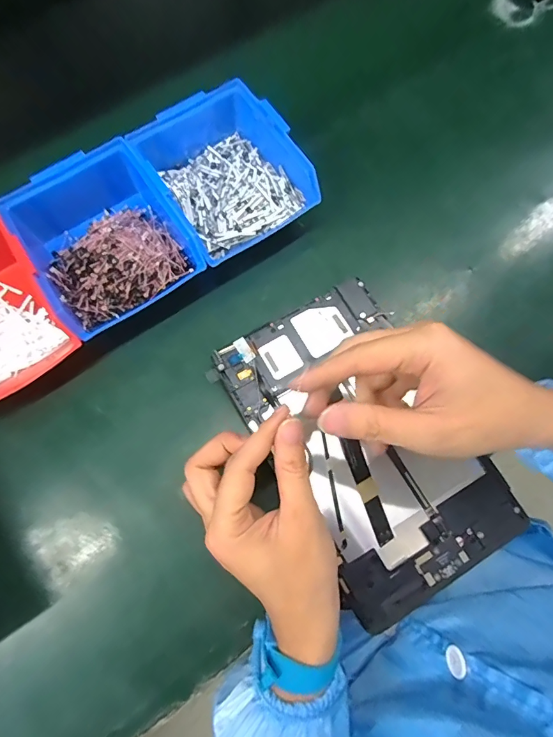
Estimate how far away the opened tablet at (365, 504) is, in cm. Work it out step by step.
Edge pixels: (286, 315), (449, 584)
True span ≈ 25.6 cm
Apparent span = √((449 - 286)² + (584 - 315)²) = 315 px
Focal length ≈ 420 px
Distance from the camera = focal length · true span / apparent span = 420 · 25.6 / 315 = 34.1 cm
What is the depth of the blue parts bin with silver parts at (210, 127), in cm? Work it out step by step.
Edge pixels: (185, 100), (272, 234)
True span ≈ 15.0 cm
Apparent span = √((272 - 185)² + (234 - 100)²) = 160 px
Distance from the camera = focal length · true span / apparent span = 420 · 15.0 / 160 = 39.4 cm
